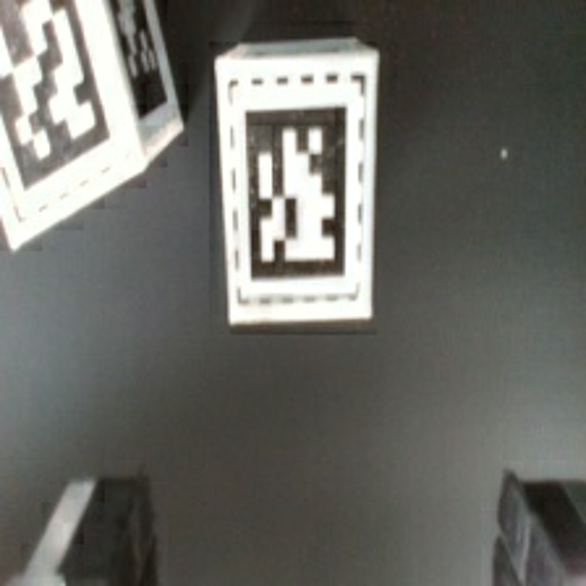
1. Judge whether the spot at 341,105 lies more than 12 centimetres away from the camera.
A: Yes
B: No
B
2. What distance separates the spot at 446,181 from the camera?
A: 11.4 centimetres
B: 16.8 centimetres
A
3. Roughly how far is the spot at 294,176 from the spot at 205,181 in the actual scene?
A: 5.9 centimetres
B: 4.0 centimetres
B
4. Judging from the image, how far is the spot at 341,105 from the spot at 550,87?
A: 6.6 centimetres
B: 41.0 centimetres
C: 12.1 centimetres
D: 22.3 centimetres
A
